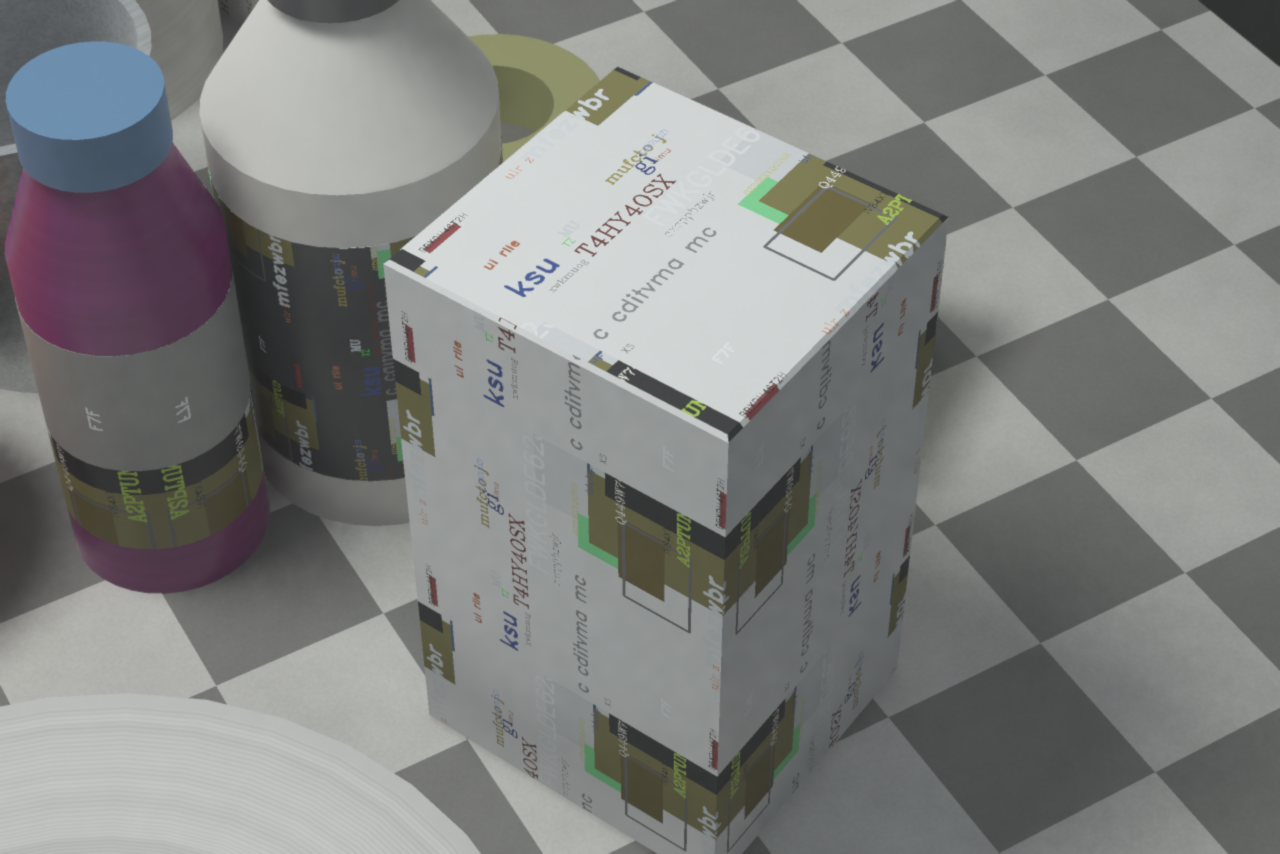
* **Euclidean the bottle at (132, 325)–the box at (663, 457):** 13.1 centimeters.
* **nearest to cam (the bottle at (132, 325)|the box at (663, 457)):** The box.
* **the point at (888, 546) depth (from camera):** 50.0 centimeters.
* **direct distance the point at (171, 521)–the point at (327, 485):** 3.9 centimeters.
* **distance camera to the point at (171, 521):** 54.0 centimeters.
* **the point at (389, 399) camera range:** 54.1 centimeters.
